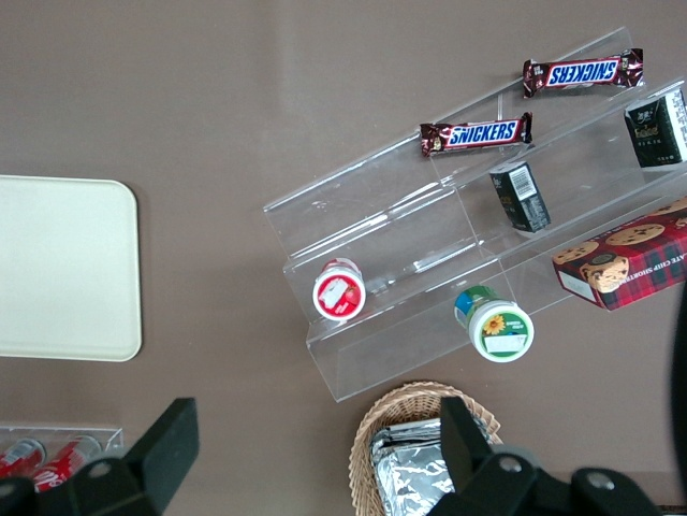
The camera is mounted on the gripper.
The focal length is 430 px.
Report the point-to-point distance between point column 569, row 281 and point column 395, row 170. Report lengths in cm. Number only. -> 24.3
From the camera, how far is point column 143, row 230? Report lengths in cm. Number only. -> 57.5
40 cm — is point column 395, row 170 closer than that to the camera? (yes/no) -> No
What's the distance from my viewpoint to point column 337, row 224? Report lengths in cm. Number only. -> 56.2
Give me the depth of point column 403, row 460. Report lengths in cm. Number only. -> 52.0
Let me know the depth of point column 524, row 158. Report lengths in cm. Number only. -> 49.6
